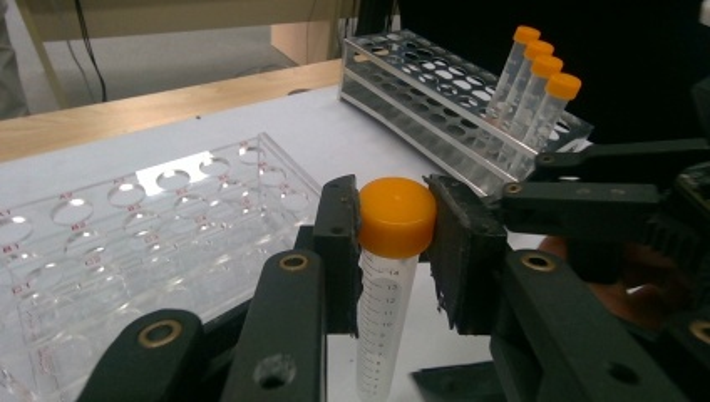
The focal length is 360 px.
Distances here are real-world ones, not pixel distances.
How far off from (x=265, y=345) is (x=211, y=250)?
5.25 inches

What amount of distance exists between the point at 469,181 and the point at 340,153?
0.419 feet

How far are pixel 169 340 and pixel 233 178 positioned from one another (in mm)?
163

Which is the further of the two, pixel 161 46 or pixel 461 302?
pixel 161 46

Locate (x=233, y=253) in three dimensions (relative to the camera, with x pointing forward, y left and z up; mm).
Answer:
(178, 59, -26)

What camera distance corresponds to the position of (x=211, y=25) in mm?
1441

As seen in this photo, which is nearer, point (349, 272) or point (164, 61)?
point (349, 272)

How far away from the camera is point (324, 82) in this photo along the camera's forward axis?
0.512 meters

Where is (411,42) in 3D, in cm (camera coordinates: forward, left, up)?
(42.0, -6.5, 18.4)

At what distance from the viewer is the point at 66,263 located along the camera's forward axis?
0.510 ft

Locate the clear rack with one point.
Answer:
(126, 243)

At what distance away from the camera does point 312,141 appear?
37.2cm

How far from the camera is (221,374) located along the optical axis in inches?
2.42

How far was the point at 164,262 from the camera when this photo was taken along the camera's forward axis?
0.164 meters

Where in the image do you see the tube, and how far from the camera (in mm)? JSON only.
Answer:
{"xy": [384, 327], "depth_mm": 113}

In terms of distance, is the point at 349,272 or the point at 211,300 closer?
the point at 349,272

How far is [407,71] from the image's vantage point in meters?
0.365

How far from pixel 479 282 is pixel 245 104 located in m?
0.420

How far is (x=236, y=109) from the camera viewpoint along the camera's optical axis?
0.392 metres
